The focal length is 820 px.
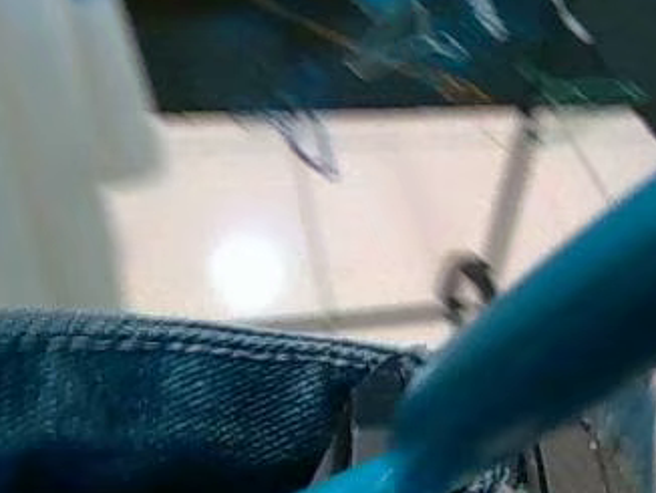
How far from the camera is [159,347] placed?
130mm

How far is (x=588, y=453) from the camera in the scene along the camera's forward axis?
7.5 cm

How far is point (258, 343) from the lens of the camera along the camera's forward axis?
134 millimetres

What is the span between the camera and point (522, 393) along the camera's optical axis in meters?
0.063

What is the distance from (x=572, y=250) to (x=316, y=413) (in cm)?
7.7

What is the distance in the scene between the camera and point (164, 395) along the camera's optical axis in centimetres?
13.6

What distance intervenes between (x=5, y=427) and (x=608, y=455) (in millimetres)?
111

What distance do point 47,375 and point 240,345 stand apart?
0.036m

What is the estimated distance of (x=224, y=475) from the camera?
0.473 feet

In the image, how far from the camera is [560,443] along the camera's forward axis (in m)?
0.076

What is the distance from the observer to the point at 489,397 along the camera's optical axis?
0.209 feet

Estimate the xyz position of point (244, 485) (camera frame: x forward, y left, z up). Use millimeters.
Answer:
(142, 15, -42)

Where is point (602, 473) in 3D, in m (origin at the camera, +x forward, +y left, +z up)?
(0.073, -0.025, -0.021)

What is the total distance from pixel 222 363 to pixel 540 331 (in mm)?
75

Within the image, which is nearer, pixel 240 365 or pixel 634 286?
pixel 634 286
